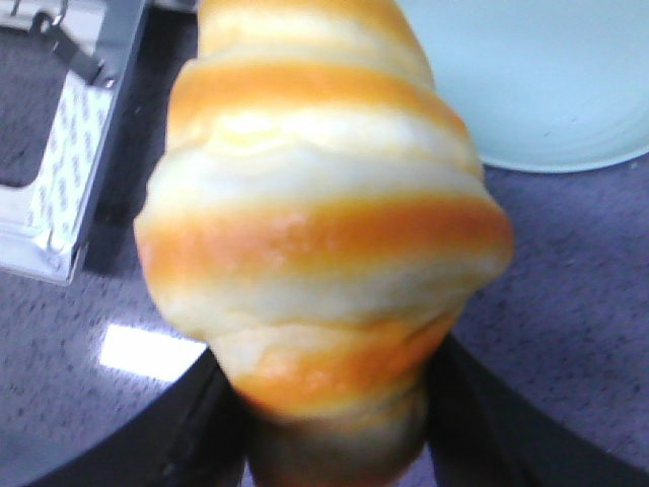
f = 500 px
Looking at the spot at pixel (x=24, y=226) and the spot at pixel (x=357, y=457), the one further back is the spot at pixel (x=24, y=226).
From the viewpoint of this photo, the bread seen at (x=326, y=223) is 8.1 centimeters away.
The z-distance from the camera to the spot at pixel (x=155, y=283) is 9.3 centimeters.
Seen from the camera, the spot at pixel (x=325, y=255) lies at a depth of 8.1 centimeters.
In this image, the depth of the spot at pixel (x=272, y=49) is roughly 9.8 centimeters.
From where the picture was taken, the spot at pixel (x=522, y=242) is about 25.6 centimeters away.
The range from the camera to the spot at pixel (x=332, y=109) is 9.0 centimeters.
